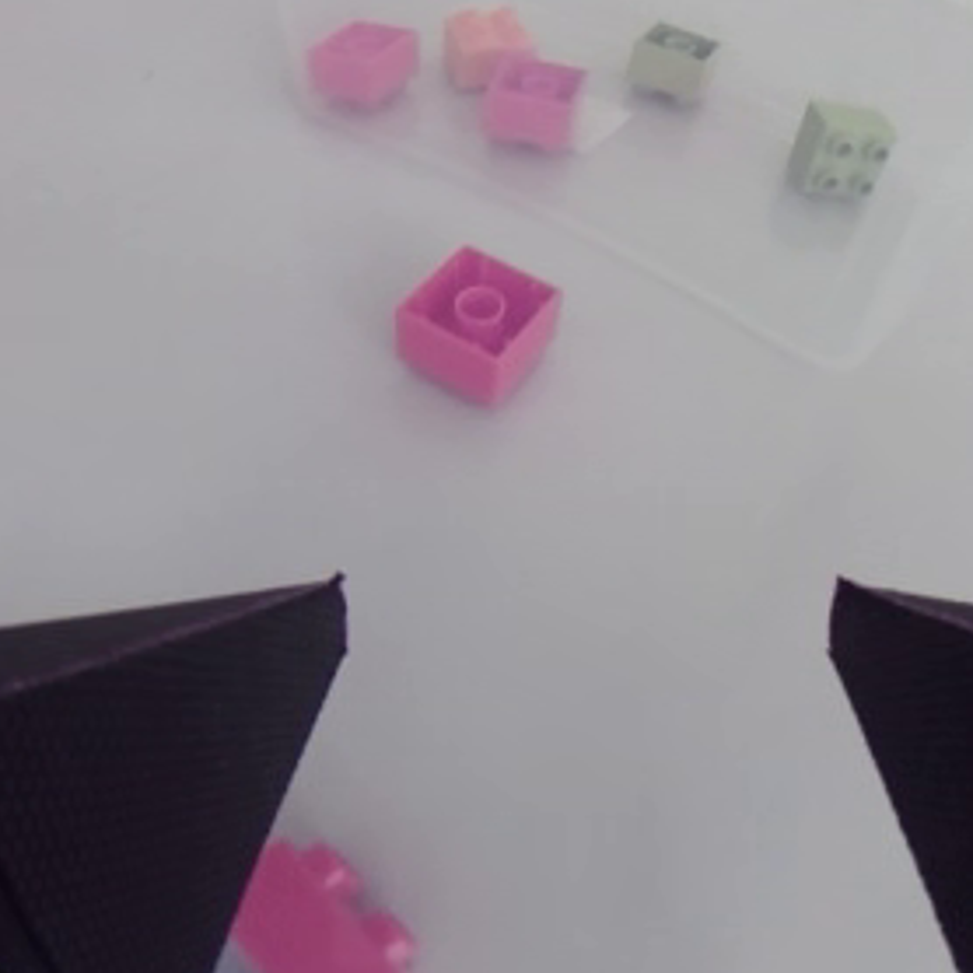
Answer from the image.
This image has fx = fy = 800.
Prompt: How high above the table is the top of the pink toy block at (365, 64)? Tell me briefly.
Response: It reaches 0.050 m.

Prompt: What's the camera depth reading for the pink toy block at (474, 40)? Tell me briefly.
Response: The camera is 0.214 m from the pink toy block at (474, 40).

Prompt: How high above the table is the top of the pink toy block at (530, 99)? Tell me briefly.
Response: Its top is 0.057 m up.

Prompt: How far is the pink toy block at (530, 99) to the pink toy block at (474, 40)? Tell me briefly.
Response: I get 0.025 m.

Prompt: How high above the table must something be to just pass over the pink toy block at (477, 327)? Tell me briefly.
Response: It reaches 0.022 m.

